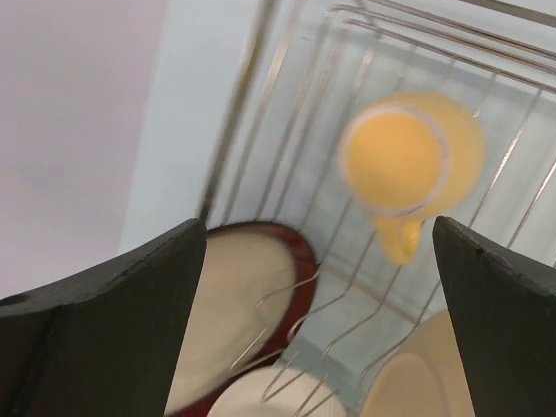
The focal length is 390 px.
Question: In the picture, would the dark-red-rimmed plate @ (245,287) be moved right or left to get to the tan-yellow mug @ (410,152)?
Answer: Right

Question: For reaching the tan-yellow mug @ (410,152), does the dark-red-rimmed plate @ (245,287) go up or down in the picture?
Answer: Up

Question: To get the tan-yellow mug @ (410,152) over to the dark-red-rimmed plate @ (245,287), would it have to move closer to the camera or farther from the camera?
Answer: Farther

